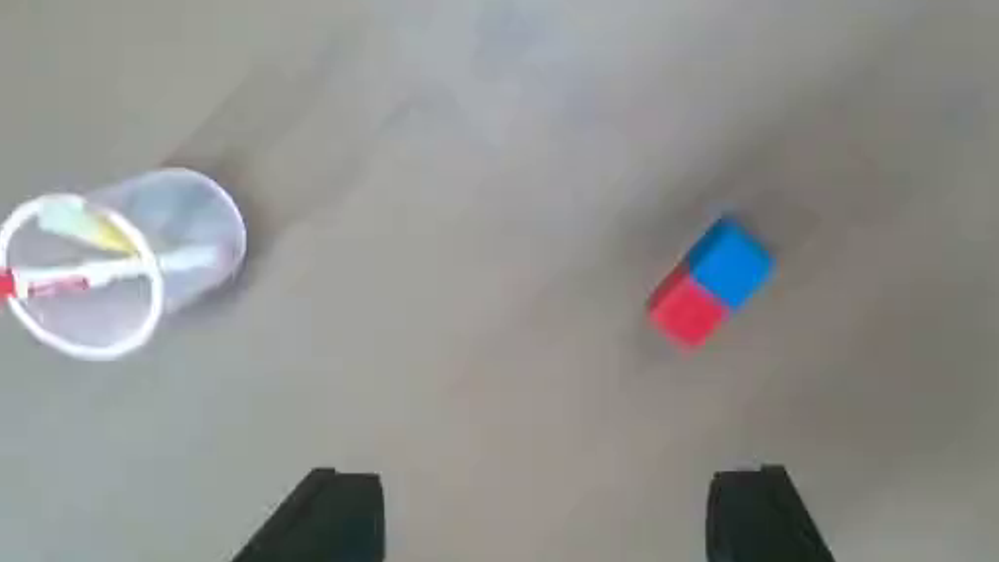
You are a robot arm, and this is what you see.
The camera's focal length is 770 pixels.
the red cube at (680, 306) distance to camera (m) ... 0.44
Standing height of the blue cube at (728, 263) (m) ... 0.04
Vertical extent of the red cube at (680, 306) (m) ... 0.04
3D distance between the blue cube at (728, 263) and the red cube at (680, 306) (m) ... 0.04
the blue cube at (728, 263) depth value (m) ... 0.44
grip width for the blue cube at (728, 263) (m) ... 0.04
